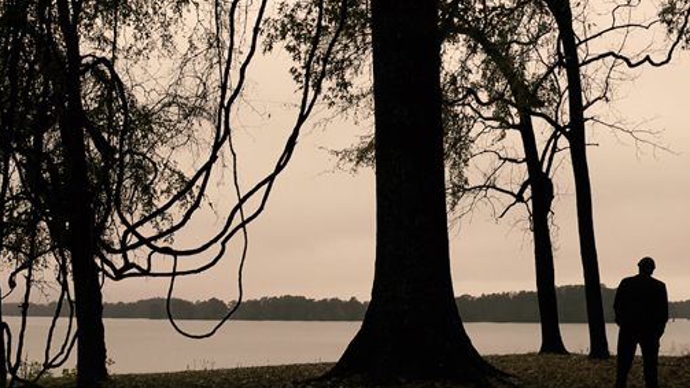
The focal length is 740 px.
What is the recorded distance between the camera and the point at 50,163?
3.60 metres

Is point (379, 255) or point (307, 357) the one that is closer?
point (379, 255)

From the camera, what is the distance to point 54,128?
11.3 meters

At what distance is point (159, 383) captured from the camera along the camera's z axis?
11.6m

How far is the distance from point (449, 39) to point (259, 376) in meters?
9.03

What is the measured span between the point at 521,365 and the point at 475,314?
6195cm

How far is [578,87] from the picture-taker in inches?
601

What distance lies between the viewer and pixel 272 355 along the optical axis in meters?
54.7

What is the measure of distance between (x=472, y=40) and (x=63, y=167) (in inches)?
361

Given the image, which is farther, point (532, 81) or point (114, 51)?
point (532, 81)

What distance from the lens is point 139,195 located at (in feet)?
39.7

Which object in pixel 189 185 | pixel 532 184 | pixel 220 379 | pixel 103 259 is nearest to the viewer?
pixel 189 185

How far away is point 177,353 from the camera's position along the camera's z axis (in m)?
57.7

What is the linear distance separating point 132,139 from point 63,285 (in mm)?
8353

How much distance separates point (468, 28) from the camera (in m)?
15.6

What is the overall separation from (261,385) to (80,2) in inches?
288

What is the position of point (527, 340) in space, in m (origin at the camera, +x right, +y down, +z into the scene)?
(18.75, 15.06, 75.83)

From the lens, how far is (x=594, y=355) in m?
14.6

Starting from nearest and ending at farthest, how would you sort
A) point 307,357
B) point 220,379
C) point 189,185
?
point 189,185, point 220,379, point 307,357

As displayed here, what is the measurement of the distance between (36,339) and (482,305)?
44833 mm

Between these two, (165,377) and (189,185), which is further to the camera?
(165,377)

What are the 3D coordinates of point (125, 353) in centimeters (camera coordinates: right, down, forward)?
(-1727, 1251, 5871)

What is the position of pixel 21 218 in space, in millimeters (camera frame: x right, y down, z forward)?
(-4974, 376, 11439)
